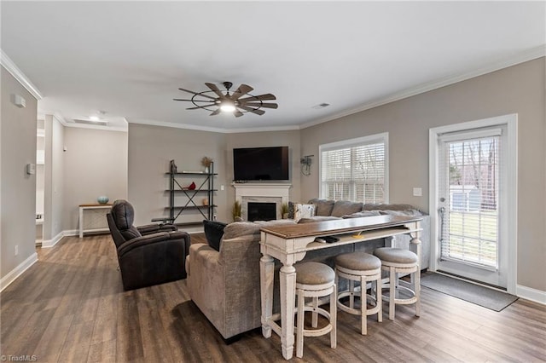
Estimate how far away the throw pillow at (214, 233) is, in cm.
254.7
